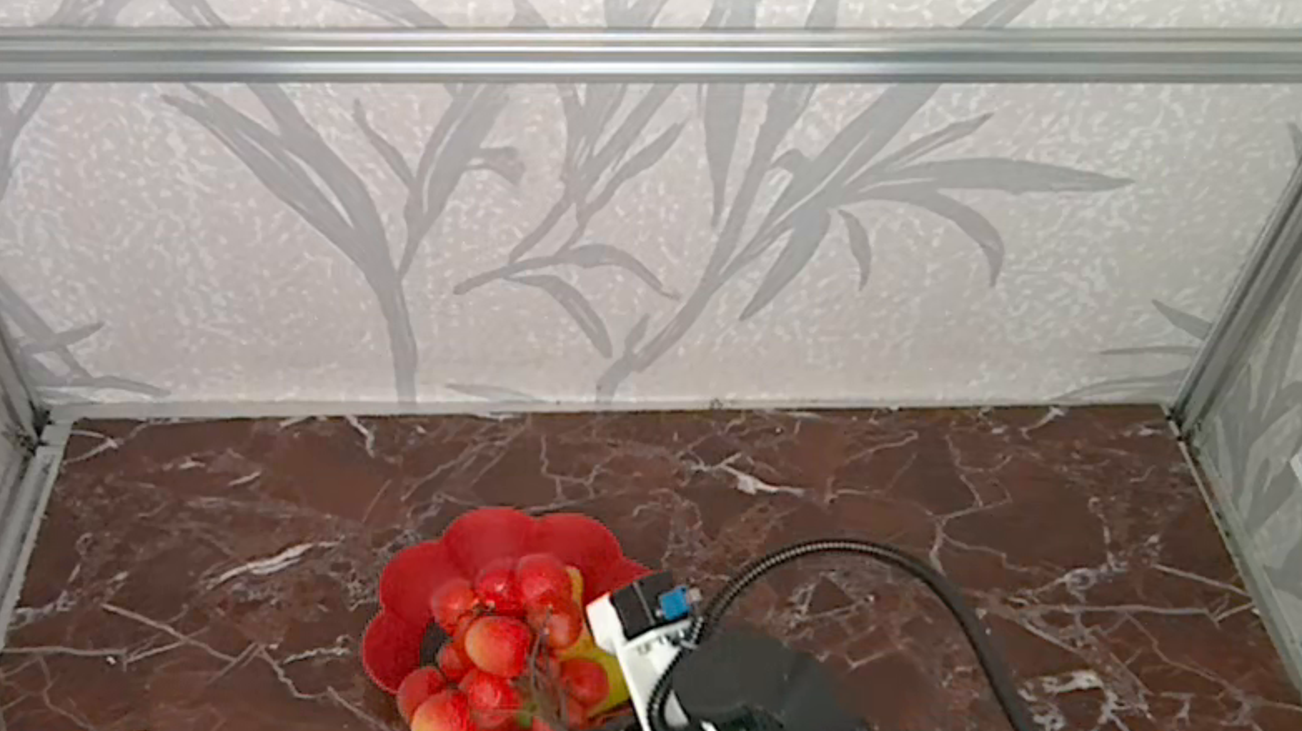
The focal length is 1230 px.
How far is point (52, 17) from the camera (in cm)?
95.6
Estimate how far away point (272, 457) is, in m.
1.205
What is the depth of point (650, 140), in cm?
105.1
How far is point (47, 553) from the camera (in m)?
1.129
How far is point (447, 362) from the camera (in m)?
1.240
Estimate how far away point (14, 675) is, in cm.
104.7
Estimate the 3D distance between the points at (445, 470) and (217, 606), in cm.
25.6
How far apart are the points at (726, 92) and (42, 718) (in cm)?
76.9
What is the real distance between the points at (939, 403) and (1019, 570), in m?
0.225
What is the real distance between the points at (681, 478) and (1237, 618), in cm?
51.1
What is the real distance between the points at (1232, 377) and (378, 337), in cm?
84.6
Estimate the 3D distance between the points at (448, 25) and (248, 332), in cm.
38.2
